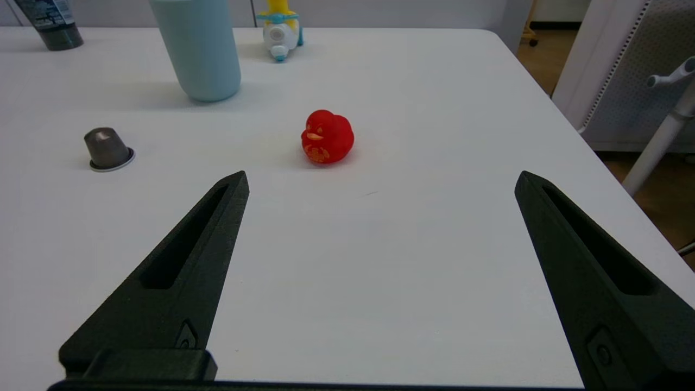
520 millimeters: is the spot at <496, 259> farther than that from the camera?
no
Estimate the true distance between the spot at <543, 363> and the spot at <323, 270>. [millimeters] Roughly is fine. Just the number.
161
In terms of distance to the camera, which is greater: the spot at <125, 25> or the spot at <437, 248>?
spot at <125, 25>
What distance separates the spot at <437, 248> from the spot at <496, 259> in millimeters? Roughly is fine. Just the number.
46
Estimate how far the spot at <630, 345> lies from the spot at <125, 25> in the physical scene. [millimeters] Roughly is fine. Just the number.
804
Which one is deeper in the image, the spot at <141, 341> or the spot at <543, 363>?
spot at <543, 363>
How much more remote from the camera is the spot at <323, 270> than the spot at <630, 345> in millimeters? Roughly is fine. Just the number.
197
